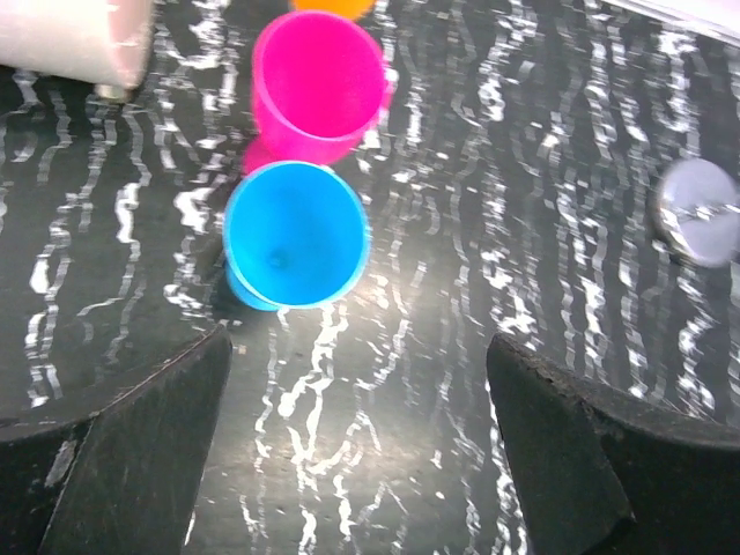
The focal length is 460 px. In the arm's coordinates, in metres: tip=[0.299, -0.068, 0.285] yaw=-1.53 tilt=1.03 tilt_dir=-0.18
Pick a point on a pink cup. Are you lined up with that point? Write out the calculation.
Pink cup: at (318, 82)
Spot straight below the gripper: (259, 337)
Gap right in the picture ~ 0.023 m
Gap up in the picture ~ 0.182 m
Picture right, in the arm's axes = (cos(yaw), sin(yaw)) = (cos(-1.53), sin(-1.53)) = (0.041, -0.999)
Picture up, in the arm's axes = (-sin(yaw), cos(yaw)) = (0.999, 0.041)
Move = gap right * picture right + gap up * picture up = 0.023 * (0.041, -0.999) + 0.182 * (0.999, 0.041) = (0.183, -0.016) m
Target = tip + move = (0.299, -0.068) + (0.183, -0.016) = (0.482, -0.084) m
Distance to move = sqrt(0.183**2 + (-0.016)**2) = 0.184 m
Lined up (within 0.02 m)? 0.184 >= 0.02, so no
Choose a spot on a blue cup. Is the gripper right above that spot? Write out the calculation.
Blue cup: at (294, 232)
Spot straight below the gripper: (259, 337)
Gap right in the picture ~ 0.013 m
Gap up in the picture ~ 0.077 m
Picture right, in the arm's axes = (cos(yaw), sin(yaw)) = (cos(-1.53), sin(-1.53)) = (0.041, -0.999)
Picture up, in the arm's axes = (-sin(yaw), cos(yaw)) = (0.999, 0.041)
Move = gap right * picture right + gap up * picture up = 0.013 * (0.041, -0.999) + 0.077 * (0.999, 0.041) = (0.077, -0.010) m
Target = tip + move = (0.299, -0.068) + (0.077, -0.010) = (0.376, -0.078) m
Distance to move = sqrt(0.077**2 + (-0.010)**2) = 0.078 m
Lined up (within 0.02 m)? 0.078 >= 0.02, so no
